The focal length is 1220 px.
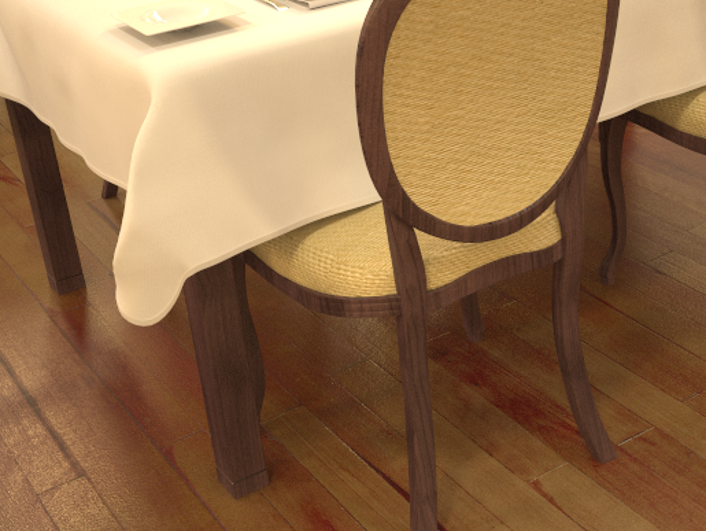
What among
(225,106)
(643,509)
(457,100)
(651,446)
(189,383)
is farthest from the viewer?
(189,383)

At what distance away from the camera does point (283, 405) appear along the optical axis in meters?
2.28

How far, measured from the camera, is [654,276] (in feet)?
8.42

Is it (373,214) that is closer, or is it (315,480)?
(373,214)

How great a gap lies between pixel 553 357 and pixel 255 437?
24.9 inches

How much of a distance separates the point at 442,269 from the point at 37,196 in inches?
48.3

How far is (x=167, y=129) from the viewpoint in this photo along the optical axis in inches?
66.0

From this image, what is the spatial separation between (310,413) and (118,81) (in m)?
0.75

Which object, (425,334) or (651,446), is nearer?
(425,334)

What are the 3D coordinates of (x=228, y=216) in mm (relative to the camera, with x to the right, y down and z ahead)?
(-175, -70, 1728)

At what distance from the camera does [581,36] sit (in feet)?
5.50

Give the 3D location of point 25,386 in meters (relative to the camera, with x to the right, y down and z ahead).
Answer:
(-0.64, 0.24, 2.44)

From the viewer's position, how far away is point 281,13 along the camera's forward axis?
6.16ft

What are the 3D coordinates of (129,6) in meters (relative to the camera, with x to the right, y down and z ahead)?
(-0.36, -0.42, 1.99)

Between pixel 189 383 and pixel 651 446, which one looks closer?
pixel 651 446

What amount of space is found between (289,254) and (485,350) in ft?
2.20

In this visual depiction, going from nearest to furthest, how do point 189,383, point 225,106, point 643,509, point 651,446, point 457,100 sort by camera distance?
point 457,100 → point 225,106 → point 643,509 → point 651,446 → point 189,383

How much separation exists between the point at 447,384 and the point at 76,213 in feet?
4.27

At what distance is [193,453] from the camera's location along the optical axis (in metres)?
2.18

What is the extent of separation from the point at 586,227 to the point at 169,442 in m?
1.13

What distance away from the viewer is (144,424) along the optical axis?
227 centimetres

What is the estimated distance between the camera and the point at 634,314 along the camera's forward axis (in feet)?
7.98

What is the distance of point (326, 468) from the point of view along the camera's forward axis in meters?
2.09
